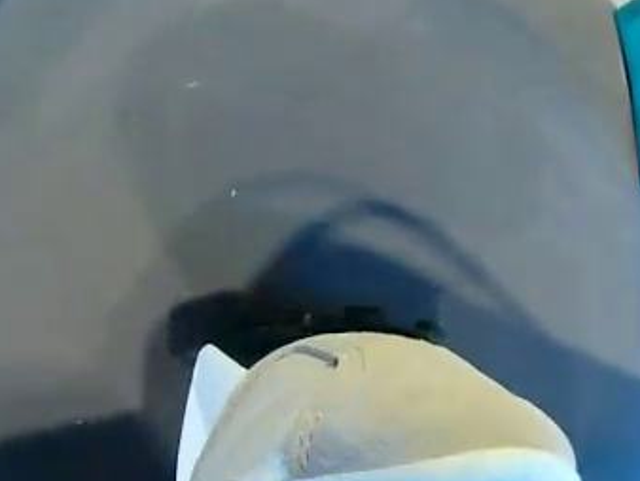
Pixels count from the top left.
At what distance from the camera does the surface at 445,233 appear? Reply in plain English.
The surface at 445,233 is at a depth of 187 mm.

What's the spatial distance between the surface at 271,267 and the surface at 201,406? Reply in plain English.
The vector from the surface at 271,267 to the surface at 201,406 has a length of 60 mm.

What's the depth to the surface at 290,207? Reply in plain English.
The range from the camera to the surface at 290,207 is 170 mm.

